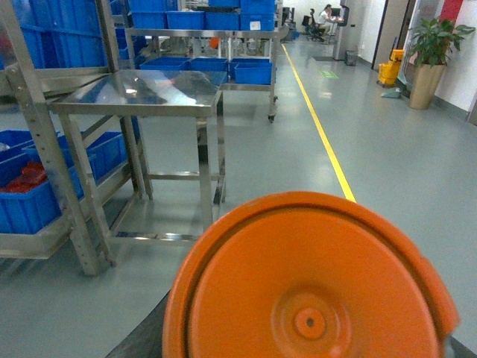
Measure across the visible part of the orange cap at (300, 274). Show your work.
Actual span: about 6.5 cm
Edges: (177, 274), (438, 274)
Apparent span = 438 - 177 = 261 px
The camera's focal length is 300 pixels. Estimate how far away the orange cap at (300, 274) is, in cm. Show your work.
Depth = focal length * actual span / apparent span = 300 * 6.5 / 261 = 7.5 cm
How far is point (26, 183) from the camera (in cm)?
128.5
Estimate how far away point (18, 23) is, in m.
0.849
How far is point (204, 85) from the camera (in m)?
1.251
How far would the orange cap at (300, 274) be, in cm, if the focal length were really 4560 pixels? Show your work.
Depth = focal length * actual span / apparent span = 4560 * 6.5 / 261 = 113.6 cm
